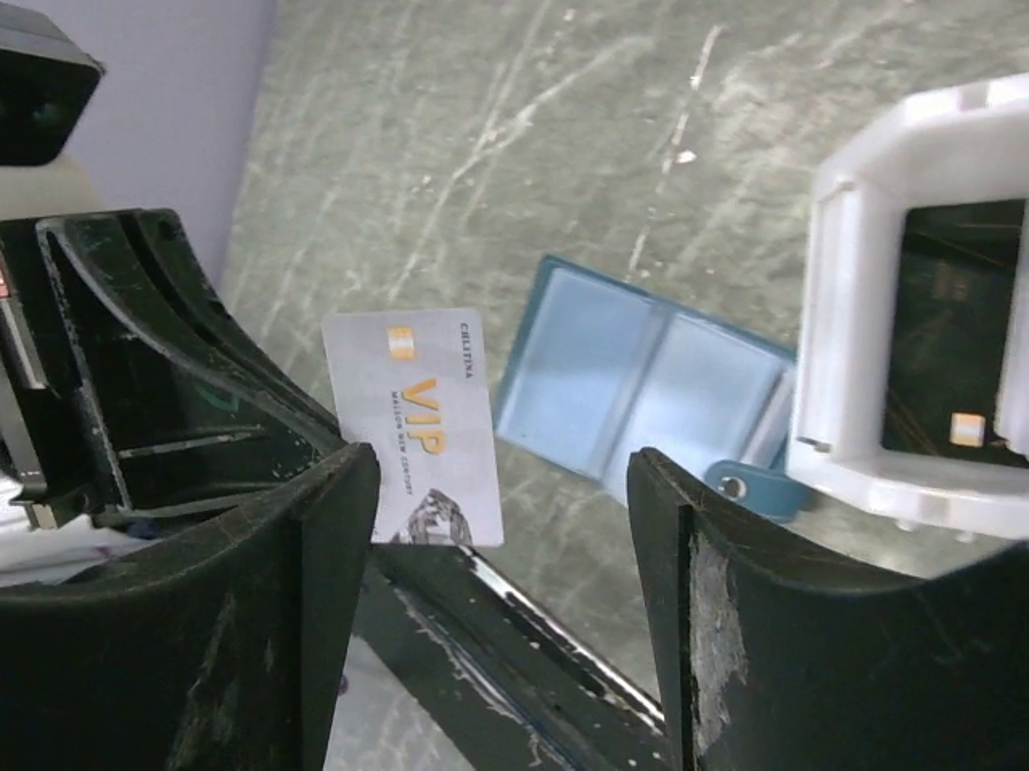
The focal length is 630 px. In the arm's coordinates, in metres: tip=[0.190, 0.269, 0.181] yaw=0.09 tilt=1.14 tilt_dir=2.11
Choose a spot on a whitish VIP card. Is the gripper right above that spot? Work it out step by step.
Whitish VIP card: at (409, 370)
Where the gripper would land: (779, 444)
Gap right in the picture ≈ -0.061 m
Gap up in the picture ≈ 0.024 m
Picture right, in the arm's axes = (cos(yaw), sin(yaw)) = (cos(0.09), sin(0.09)) = (0.996, 0.090)
Picture up, in the arm's axes = (-sin(yaw), cos(yaw)) = (-0.090, 0.996)
Move = gap right × picture right + gap up × picture up = -0.061 × (0.996, 0.090) + 0.024 × (-0.090, 0.996) = (-0.063, 0.018) m
Target = tip + move = (0.190, 0.269) + (-0.063, 0.018) = (0.127, 0.287) m
Distance to move = √((-0.063)² + 0.018²) = 0.066 m
Lined up (within 0.02 m)? 0.066 ≥ 0.02, so no
